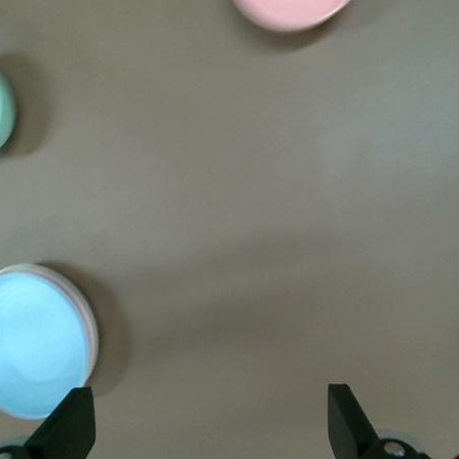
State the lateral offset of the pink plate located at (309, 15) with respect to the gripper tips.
Right: 8.9 centimetres

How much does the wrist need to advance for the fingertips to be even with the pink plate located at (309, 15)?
28.4 centimetres

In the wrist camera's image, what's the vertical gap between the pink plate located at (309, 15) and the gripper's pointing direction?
Up: 27.3 centimetres

